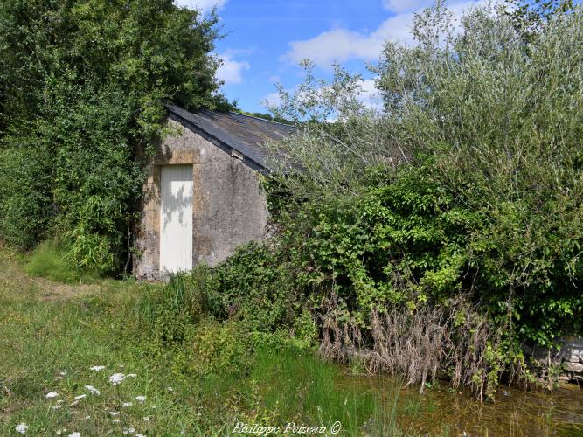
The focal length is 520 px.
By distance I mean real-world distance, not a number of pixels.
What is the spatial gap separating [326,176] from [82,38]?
252 inches

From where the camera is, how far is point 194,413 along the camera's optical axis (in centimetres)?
425

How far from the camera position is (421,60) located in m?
8.07

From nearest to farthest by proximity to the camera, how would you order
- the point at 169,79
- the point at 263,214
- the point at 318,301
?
the point at 318,301, the point at 263,214, the point at 169,79

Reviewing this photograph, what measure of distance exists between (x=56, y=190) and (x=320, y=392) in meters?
7.83

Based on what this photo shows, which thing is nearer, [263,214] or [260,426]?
[260,426]

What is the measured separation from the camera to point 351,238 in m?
6.72

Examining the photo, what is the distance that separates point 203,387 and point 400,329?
257 centimetres

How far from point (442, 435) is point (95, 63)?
9677 millimetres

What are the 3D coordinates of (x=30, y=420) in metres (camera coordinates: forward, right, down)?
(3.85, -1.96, 1.51)

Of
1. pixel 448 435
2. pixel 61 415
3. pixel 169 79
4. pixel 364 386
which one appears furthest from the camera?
pixel 169 79

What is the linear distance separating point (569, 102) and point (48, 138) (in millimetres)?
9442

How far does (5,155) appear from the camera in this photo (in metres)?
11.6

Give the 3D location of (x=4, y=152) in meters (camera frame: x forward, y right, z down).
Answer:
(11.76, -6.55, -1.51)

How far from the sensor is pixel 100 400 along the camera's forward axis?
14.1 ft

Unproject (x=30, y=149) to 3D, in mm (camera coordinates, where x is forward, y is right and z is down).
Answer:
(11112, -5636, -1499)

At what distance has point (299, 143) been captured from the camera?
7.99 meters

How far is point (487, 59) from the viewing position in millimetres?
7472

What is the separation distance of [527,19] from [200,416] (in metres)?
8.06

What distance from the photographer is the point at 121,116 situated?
402 inches

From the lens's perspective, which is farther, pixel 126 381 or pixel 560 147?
pixel 560 147

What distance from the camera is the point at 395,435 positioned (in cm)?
402
